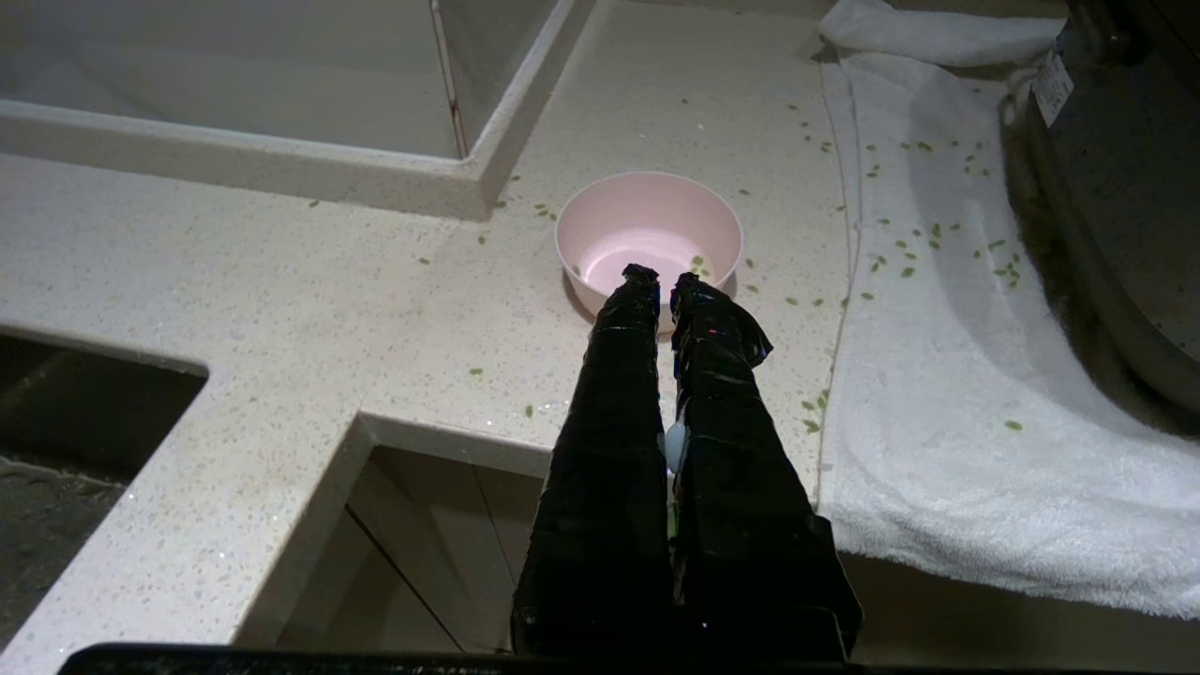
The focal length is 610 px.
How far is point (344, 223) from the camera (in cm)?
46.0
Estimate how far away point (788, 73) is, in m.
0.613
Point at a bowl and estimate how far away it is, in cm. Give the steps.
Location: (648, 218)
Edge pixels: (557, 225), (734, 270)
Span in pixels = sqrt((734 - 557)**2 + (270 - 225)**2) = 183 px
Actual span ~ 12.5 cm
Depth = focal length * actual span / span in pixels = 610 * 12.5 / 183 = 41.7 cm
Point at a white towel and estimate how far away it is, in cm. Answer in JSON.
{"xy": [1001, 484], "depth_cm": 33.5}
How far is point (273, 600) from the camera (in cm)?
31.3
